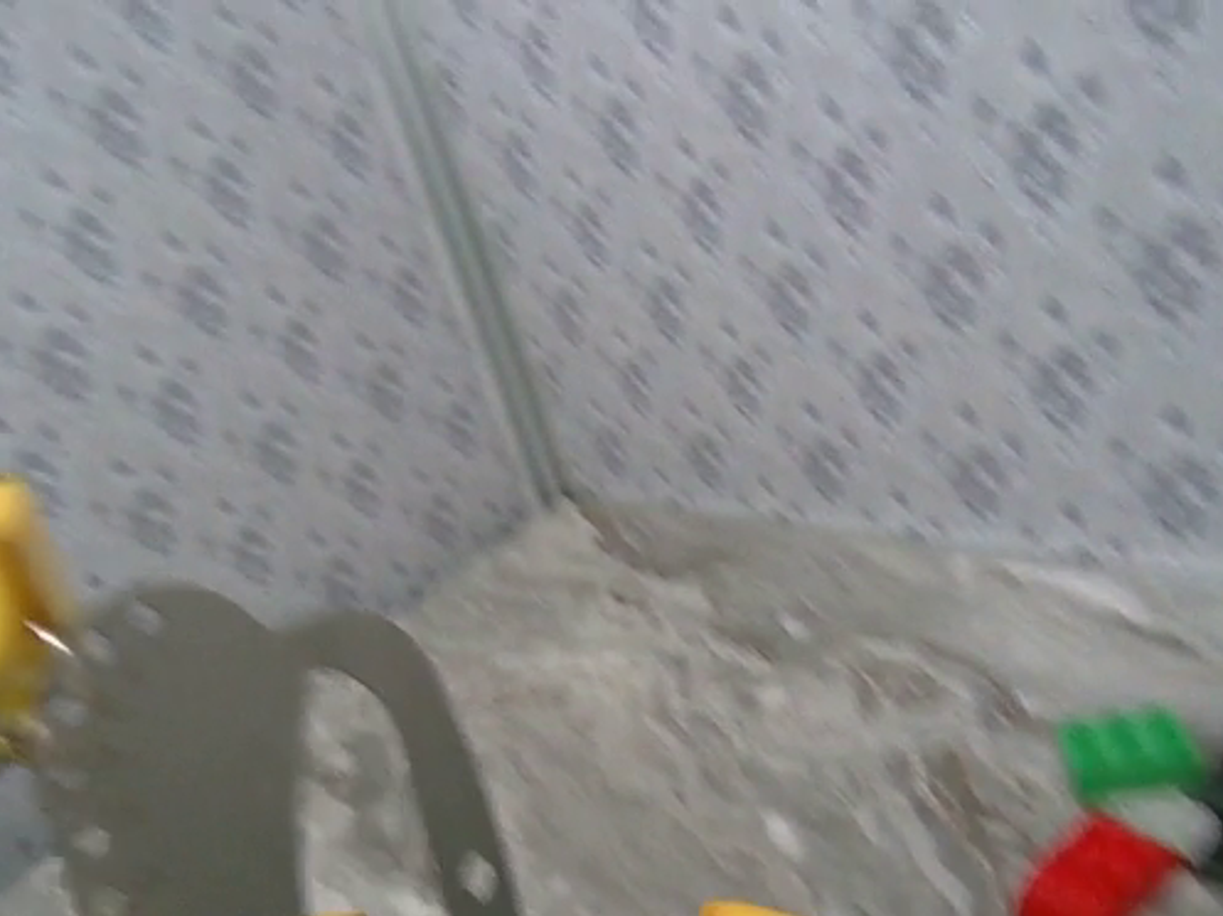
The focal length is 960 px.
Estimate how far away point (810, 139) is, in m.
0.587
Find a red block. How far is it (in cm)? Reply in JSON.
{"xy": [1101, 882], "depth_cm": 36.3}
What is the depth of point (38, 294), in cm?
66.8
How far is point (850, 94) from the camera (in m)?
0.554
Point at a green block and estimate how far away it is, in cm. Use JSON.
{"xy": [1130, 747], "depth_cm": 41.4}
